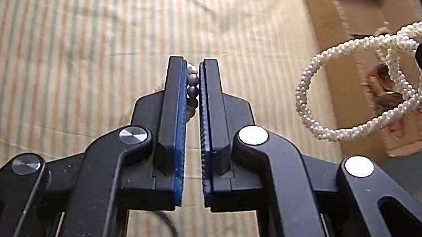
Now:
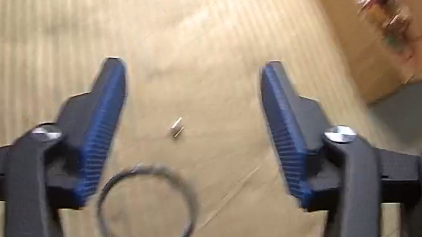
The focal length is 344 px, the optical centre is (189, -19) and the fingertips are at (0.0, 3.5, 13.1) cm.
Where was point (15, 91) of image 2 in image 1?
[24, 111]
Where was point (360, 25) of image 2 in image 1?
[356, 94]
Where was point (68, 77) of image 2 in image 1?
[77, 107]
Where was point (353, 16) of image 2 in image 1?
[351, 85]
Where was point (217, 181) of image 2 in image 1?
[202, 223]
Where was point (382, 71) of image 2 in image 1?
[371, 141]
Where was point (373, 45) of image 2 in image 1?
[366, 115]
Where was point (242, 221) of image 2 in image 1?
out of view
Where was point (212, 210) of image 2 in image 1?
out of view
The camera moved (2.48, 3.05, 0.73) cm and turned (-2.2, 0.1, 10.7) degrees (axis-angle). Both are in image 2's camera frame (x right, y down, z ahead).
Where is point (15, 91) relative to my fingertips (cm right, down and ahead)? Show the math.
Same point in image 1: (24, 111)
Lens distortion: too large to triangulate
Depth: about 23.3 cm
Right of the camera: about -13.5 cm
Down from the camera: about 8.6 cm
Offset = (right, down, depth) - fingertips = (-13.5, 8.6, 23.3) - (0.0, 3.5, 13.1) = (-13.5, 5.1, 10.2) cm
Between the fingers? no
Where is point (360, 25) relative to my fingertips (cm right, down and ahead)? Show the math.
Same point in image 1: (356, 94)
Lens distortion: too large to triangulate
Depth: about 29.9 cm
Right of the camera: about 16.4 cm
Down from the camera: about 4.2 cm
Offset = (right, down, depth) - fingertips = (16.4, 4.2, 29.9) - (0.0, 3.5, 13.1) = (16.4, 0.7, 16.8) cm
Between the fingers? no
